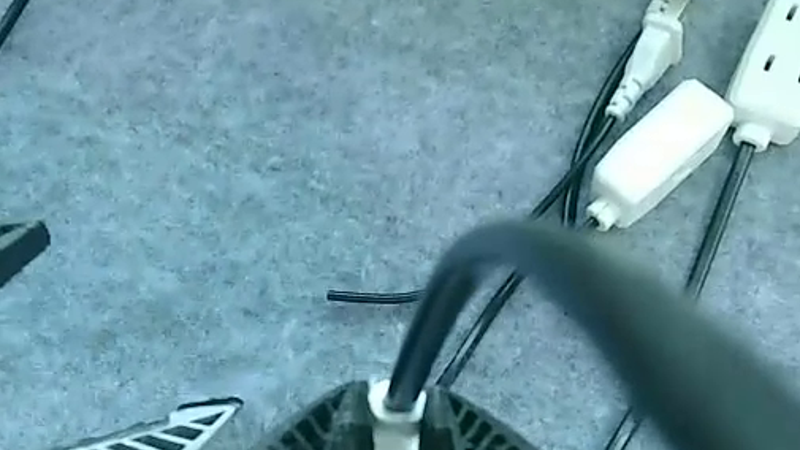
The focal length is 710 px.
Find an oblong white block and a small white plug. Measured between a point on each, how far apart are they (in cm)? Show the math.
Oblong white block: at (661, 151), depth ≈ 23.4 cm
Small white plug: at (396, 442), depth ≈ 12.2 cm
Offset in the image plane ≈ 10.3 cm
Depth offset = 23.4 − 12.2 = 11.2 cm
Total distance = √(offset in the image plane² + depth offset²) = √(10.3² + 11.2²) = 15.2 cm
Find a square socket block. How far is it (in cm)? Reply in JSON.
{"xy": [786, 68], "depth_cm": 24.8}
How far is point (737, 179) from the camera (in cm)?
25.3
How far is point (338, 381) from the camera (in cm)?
24.9
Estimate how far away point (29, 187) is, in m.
0.28
